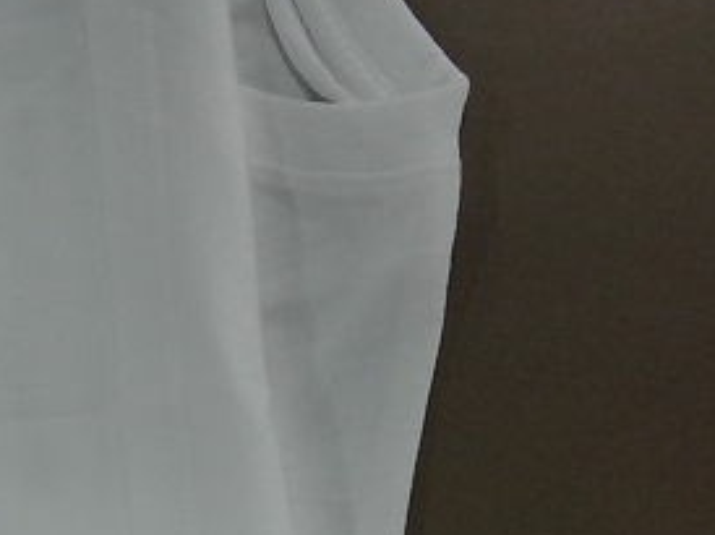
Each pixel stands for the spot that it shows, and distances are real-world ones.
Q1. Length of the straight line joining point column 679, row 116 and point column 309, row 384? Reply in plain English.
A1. I'd say 0.125m.

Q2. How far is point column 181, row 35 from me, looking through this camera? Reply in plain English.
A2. Estimated at 0.363m.

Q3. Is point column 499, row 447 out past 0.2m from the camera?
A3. yes

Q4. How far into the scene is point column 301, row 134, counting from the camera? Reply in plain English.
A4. I'd estimate 0.353m.

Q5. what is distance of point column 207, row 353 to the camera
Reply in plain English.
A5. I'd say 0.346m.

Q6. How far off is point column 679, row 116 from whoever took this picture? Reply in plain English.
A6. Point column 679, row 116 sits about 0.340m away.

